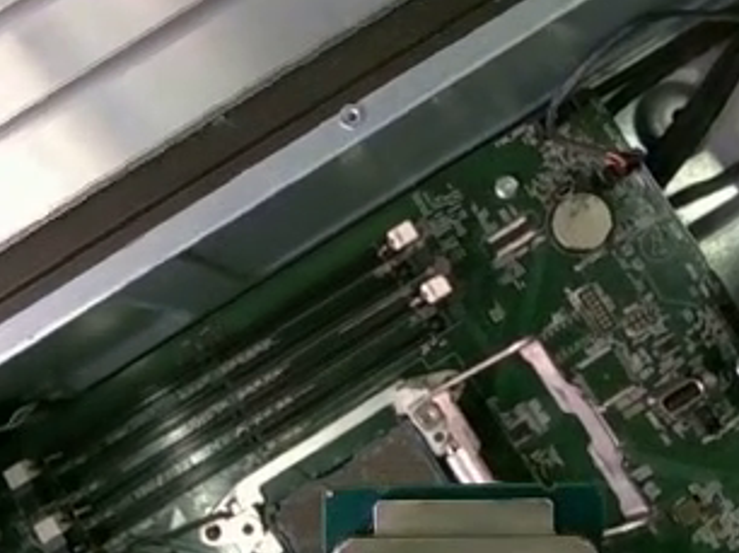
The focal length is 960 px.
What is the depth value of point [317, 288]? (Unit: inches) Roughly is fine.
Roughly 13 in.
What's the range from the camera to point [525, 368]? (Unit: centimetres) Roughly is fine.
The camera is 32 cm from point [525, 368].
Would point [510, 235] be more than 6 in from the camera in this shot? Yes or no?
Yes
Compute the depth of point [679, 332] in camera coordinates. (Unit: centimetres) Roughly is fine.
Looks like 32 cm.
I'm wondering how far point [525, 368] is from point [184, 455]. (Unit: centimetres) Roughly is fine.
Looks like 12 cm.
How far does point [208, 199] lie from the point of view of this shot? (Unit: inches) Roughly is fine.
Estimated at 7 in.
